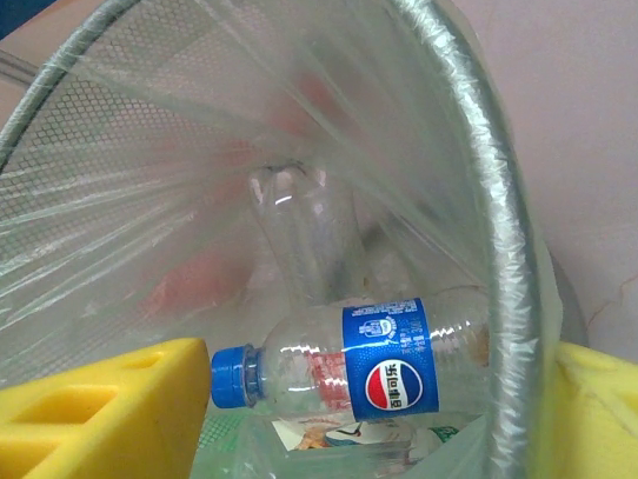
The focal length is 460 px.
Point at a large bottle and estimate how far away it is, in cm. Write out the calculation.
Location: (400, 358)
Endpoints: (347, 307), (354, 418)
Size in pixels = √((354 − 347)² + (418 − 307)²) = 111 px
True size ≈ 5.2 cm
Depth = focal length × true size / size in pixels = 460 × 5.2 / 111 = 21.5 cm
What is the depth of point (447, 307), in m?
0.225
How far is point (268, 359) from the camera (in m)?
0.235
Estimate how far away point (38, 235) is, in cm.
23.1
